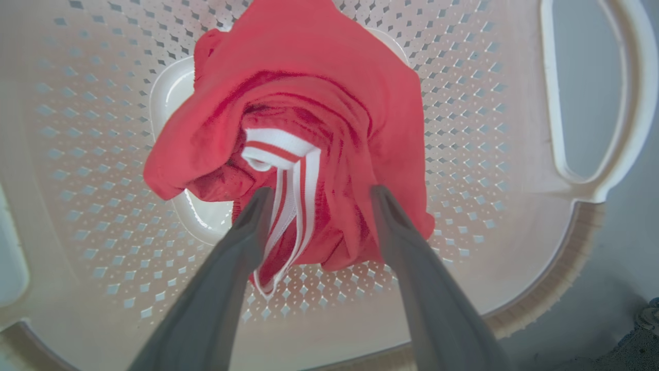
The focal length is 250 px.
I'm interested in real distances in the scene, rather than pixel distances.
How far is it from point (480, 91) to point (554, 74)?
5.1 centimetres

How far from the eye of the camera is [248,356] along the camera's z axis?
0.452 ft

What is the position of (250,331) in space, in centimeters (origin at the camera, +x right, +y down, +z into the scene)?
(-4.9, 9.5, 15.5)

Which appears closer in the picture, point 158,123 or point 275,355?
point 275,355

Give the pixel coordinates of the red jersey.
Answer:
(309, 77)

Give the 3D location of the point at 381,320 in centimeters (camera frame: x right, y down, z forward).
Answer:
(3.1, 8.5, 15.1)

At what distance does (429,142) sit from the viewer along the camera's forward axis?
24.7 cm

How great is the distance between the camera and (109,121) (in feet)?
0.591

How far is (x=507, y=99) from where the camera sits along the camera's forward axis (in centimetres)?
15.9

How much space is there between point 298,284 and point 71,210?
0.505 ft

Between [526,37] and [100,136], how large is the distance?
278 millimetres

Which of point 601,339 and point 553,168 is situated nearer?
point 553,168

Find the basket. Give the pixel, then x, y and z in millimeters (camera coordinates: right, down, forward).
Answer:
(489, 103), at (110, -52, 173)

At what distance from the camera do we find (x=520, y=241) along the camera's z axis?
151 mm

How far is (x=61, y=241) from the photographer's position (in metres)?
0.136

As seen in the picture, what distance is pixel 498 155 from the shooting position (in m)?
0.173

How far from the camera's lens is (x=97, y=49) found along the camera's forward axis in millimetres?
159

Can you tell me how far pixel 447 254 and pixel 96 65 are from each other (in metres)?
0.278

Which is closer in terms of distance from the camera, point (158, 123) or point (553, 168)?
point (553, 168)
